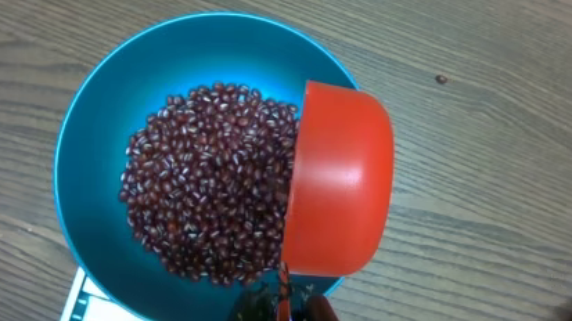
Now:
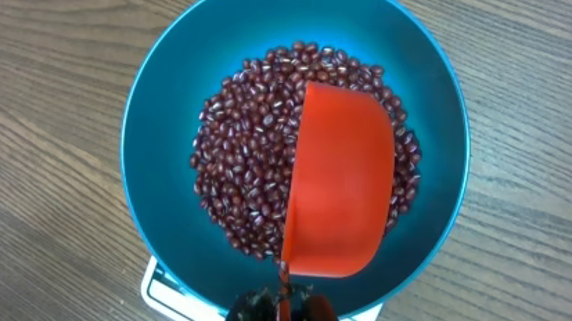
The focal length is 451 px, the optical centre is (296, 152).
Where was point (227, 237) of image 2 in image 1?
[163, 262]
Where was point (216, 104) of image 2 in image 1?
[143, 139]
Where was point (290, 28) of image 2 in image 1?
[206, 68]
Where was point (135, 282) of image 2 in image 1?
out of view
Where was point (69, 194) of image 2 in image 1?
out of view
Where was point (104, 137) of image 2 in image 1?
out of view
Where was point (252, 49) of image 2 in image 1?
[172, 83]
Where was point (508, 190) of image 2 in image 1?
[397, 195]
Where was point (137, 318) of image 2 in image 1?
out of view
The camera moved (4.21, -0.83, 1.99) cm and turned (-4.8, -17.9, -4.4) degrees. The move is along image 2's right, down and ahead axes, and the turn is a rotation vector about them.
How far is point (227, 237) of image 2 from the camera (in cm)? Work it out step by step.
Match in image 1: (163, 262)
Lens distortion: small
Corrected for the turn = (163, 262) rotated by (4.8, 17.9, 4.4) degrees = (302, 214)
Parallax in x = 302 - 227 = 75 px
Pixels from centre = 302 - 296 = 6 px
Depth = (focal length * move right - pixels from centre * move ahead) / parallax = (451 * 4.21 - 6 * 1.99) / 75 = (1898.71 - 11.94) / 75 = 1886.77 / 75 = 25.2 cm
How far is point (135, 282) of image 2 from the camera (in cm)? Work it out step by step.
Match in image 1: out of view, so can't triangulate
Depth ~ 33.1 cm
